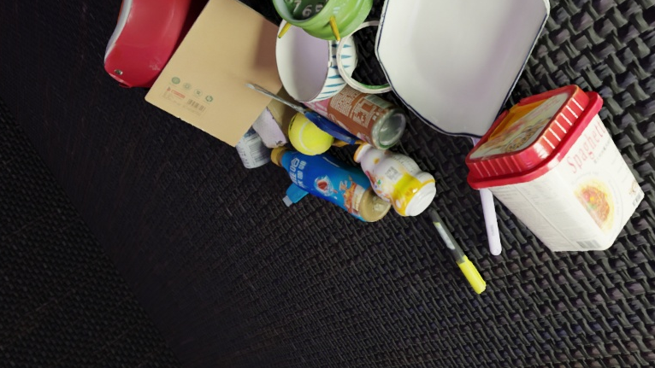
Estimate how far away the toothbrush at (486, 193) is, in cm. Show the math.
Edges: (476, 138), (497, 255)
True size across the view ≈ 13.4 cm
Size in the image = √((497 − 476)² + (255 − 138)²) = 119 px
Focal length ≈ 780 px
Depth = focal length × true size / size in the image = 780 × 13.4 / 119 = 87.8 cm
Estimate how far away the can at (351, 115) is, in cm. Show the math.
Edges: (311, 101), (397, 144)
True size across the view ≈ 12.0 cm
Size in the image = √((397 − 311)² + (144 − 101)²) = 96 px
Depth = focal length × true size / size in the image = 780 × 12.0 / 96 = 97.5 cm
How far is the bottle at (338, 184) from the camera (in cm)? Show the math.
Edges: (271, 151), (389, 210)
True size across the view ≈ 18.7 cm
Size in the image = √((389 − 271)² + (210 − 151)²) = 132 px
Depth = focal length × true size / size in the image = 780 × 18.7 / 132 = 110.5 cm
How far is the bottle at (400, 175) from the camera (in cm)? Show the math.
Edges: (358, 147), (429, 206)
True size across the view ≈ 11.6 cm
Size in the image = √((429 − 358)² + (206 − 147)²) = 92 px
Depth = focal length × true size / size in the image = 780 × 11.6 / 92 = 98.3 cm
